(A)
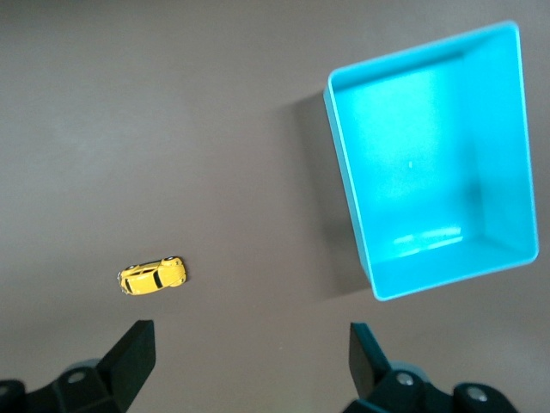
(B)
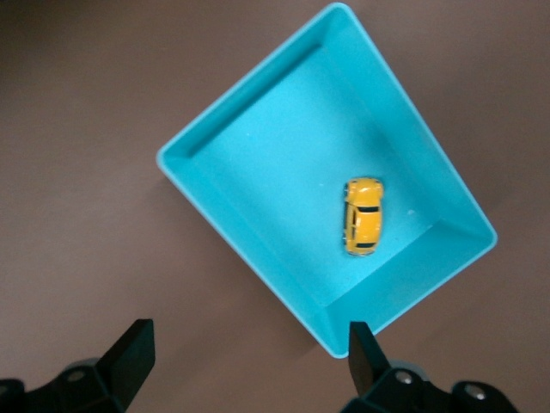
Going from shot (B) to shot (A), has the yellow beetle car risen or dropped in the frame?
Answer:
dropped
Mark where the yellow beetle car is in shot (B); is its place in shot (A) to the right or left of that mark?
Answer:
left
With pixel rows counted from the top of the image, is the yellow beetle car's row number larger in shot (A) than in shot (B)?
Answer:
yes
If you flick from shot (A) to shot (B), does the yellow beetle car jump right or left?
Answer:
right
